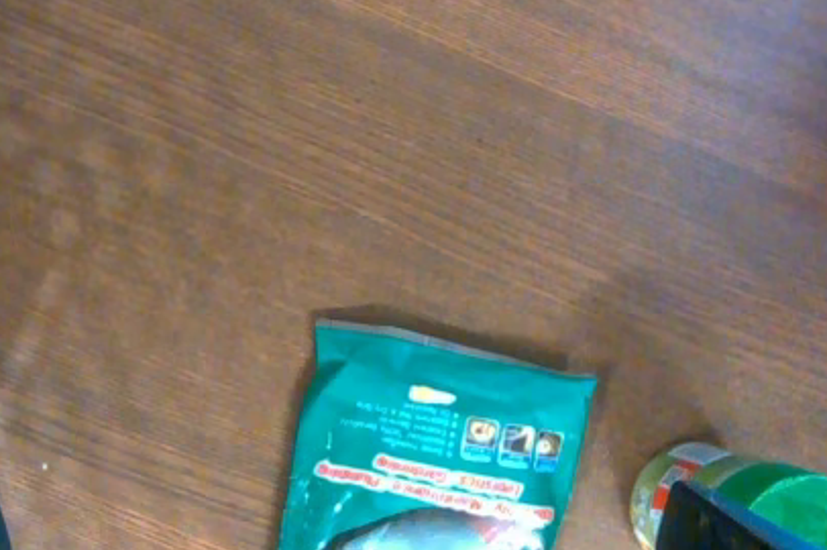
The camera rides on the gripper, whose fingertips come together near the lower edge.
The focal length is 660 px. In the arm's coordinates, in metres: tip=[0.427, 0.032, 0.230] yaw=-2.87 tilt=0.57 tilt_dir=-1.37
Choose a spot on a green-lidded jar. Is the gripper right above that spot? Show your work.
Green-lidded jar: pixel (813, 504)
Going straight down, the gripper lands at: (312, 410)
Offset right in the image ≈ 0.195 m
Offset up in the image ≈ -0.029 m
Image right, in the arm's axes = (cos(yaw), sin(yaw)) = (cos(-2.87), sin(-2.87)) = (-0.963, -0.268)
Image up, in the arm's axes = (-sin(yaw), cos(yaw)) = (0.268, -0.963)
Move = offset right · image right + offset up · image up = 0.195 · (-0.963, -0.268) + (-0.029) · (0.268, -0.963) = (-0.196, -0.024) m
New position = tip + move = (0.427, 0.032) + (-0.196, -0.024) = (0.231, 0.008) m
Distance to move = √((-0.196)² + (-0.024)²) = 0.197 m
Lined up (within 0.02 m)? 0.197 ≥ 0.02, so no
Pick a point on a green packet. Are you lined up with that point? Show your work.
Green packet: pixel (443, 424)
Going straight down, the gripper lands at: (312, 410)
Offset right in the image ≈ 0.061 m
Offset up in the image ≈ -0.005 m
Image right, in the arm's axes = (cos(yaw), sin(yaw)) = (cos(-2.87), sin(-2.87)) = (-0.963, -0.268)
Image up, in the arm's axes = (-sin(yaw), cos(yaw)) = (0.268, -0.963)
Move = offset right · image right + offset up · image up = 0.061 · (-0.963, -0.268) + (-0.005) · (0.268, -0.963) = (-0.060, -0.012) m
New position = tip + move = (0.427, 0.032) + (-0.060, -0.012) = (0.367, 0.020) m
Distance to move = √((-0.060)² + (-0.012)²) = 0.061 m
Lined up (within 0.02 m)? 0.061 ≥ 0.02, so no
